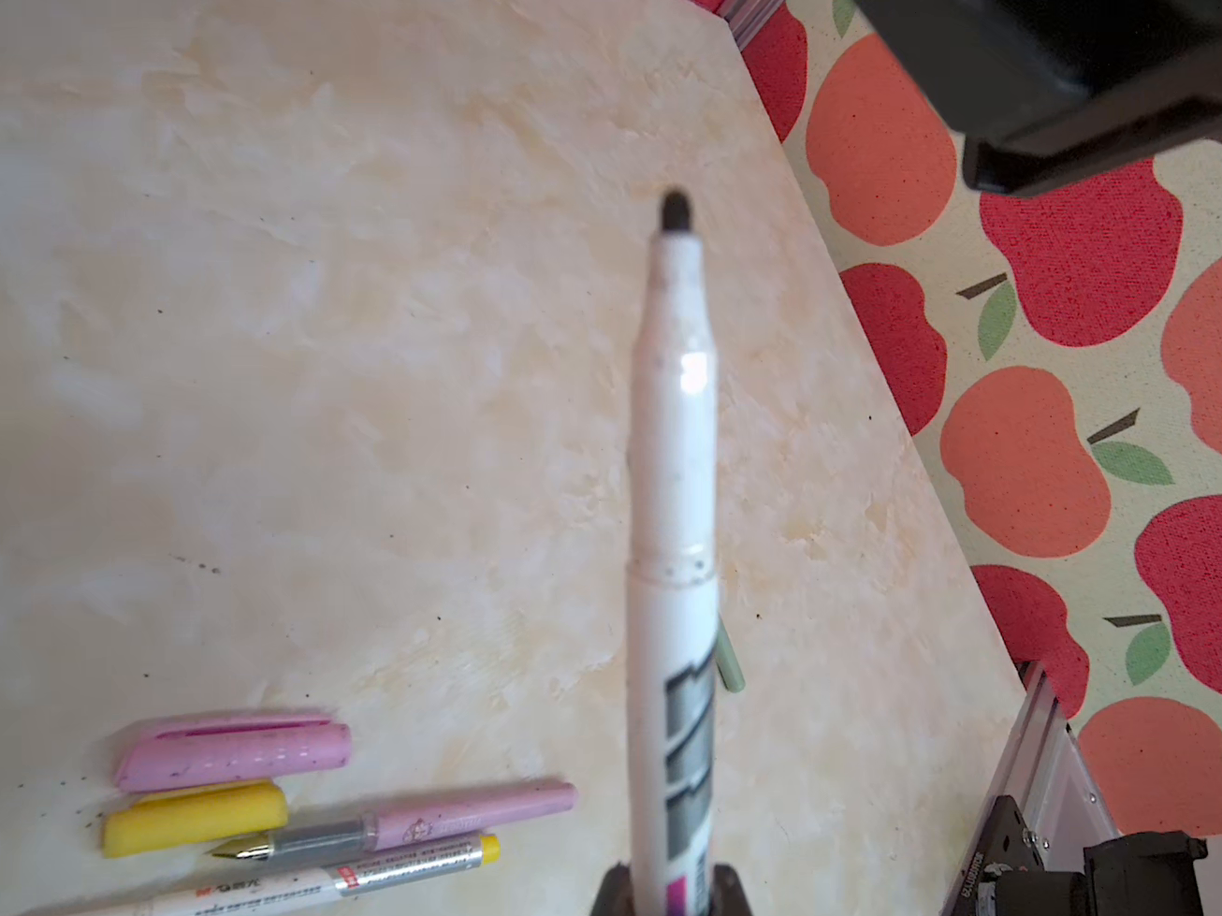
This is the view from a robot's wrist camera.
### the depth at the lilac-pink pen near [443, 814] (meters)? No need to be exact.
Roughly 0.22 meters

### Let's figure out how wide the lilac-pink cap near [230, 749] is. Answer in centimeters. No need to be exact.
Roughly 2 centimeters

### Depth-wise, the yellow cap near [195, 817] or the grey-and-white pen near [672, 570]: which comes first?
The grey-and-white pen

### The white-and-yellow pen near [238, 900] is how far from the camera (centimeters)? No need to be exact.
Roughly 18 centimeters

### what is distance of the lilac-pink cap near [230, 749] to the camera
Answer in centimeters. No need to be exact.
Roughly 19 centimeters

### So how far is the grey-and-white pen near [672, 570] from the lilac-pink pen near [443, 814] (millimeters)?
Roughly 195 millimeters

